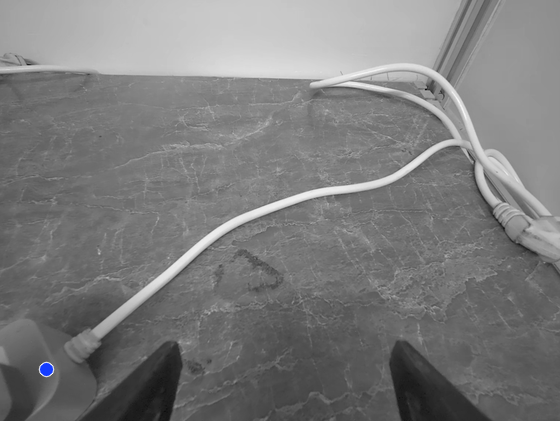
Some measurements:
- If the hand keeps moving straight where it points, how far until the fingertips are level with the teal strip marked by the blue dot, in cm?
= 1.2
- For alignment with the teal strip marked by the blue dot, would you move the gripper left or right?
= left
